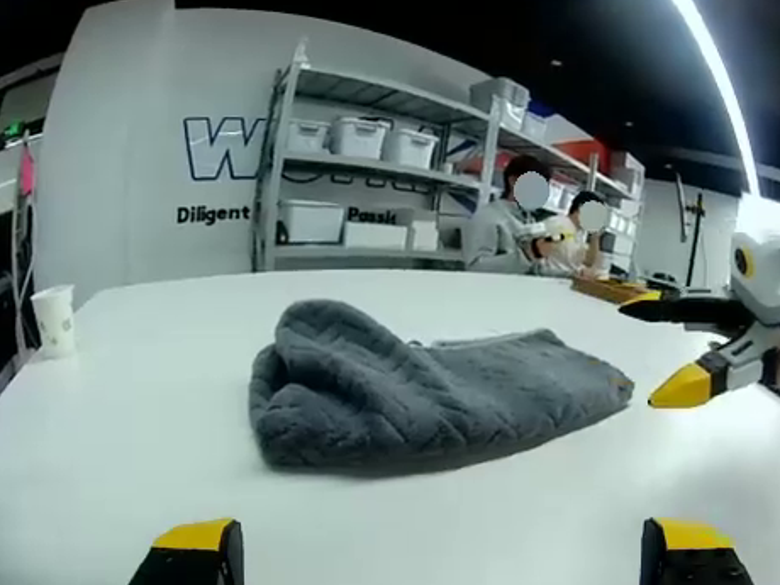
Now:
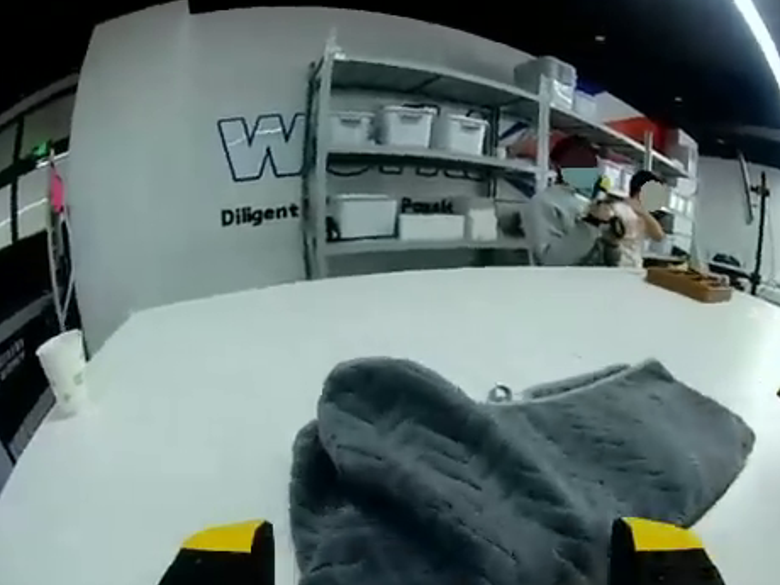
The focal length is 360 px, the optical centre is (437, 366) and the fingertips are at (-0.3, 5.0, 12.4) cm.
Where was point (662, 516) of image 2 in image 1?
[532, 416]
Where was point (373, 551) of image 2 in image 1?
[309, 402]
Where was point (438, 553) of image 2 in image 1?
[354, 405]
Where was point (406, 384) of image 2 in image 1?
[341, 316]
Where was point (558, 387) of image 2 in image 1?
[461, 342]
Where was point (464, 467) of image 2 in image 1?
[377, 363]
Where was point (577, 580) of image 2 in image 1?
[454, 435]
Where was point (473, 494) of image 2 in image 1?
[382, 375]
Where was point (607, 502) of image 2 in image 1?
[486, 401]
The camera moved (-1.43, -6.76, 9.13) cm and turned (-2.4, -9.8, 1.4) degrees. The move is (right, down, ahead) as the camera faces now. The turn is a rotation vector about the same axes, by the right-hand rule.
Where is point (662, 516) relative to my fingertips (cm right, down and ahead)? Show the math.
Match in image 1: (532, 416)
Lens distortion: too large to triangulate
Depth by eye ≈ 17.9 cm
Right of the camera ≈ 14.1 cm
Down from the camera ≈ 9.4 cm
From the fingertips = (right, down, depth) − fingertips = (14.1, 9.4, 17.9) − (-0.3, 5.0, 12.4) = (14.4, 4.4, 5.5) cm
Between the fingers? no
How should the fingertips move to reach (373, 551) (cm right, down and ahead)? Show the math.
Match in image 1: (309, 402)
Lens distortion: too large to triangulate
Depth by eye ≈ 14.5 cm
Right of the camera ≈ -2.9 cm
Down from the camera ≈ 8.4 cm
From the fingertips = (right, down, depth) − fingertips = (-2.9, 8.4, 14.5) − (-0.3, 5.0, 12.4) = (-2.6, 3.4, 2.1) cm
Between the fingers? no
